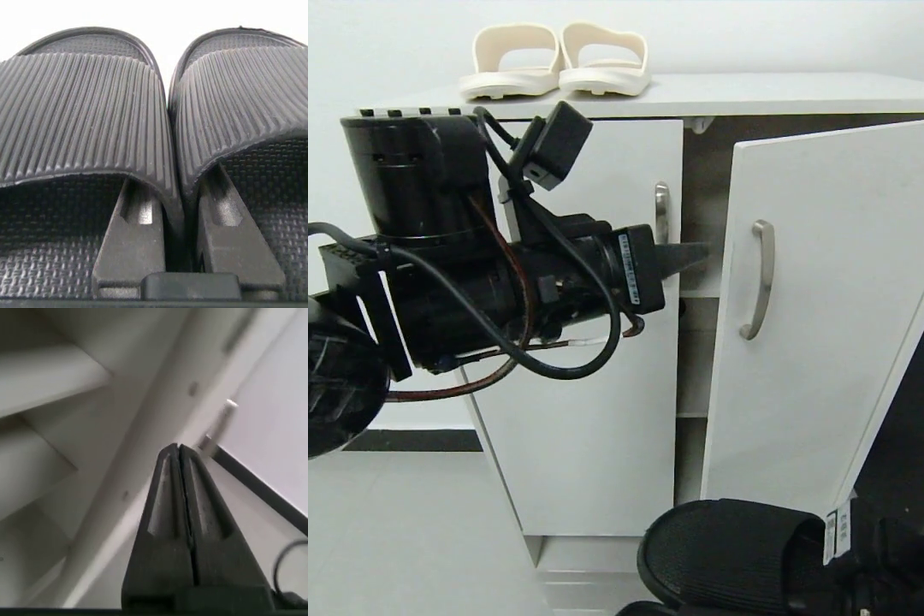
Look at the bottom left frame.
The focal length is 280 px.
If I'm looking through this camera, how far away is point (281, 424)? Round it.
Around 111 cm.
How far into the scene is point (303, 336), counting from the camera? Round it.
The depth is 95 cm.
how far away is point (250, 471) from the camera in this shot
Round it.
Looks like 120 cm.
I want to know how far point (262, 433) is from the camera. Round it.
Roughly 116 cm from the viewpoint.
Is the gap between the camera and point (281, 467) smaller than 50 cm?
nope
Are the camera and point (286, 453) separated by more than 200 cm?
nope
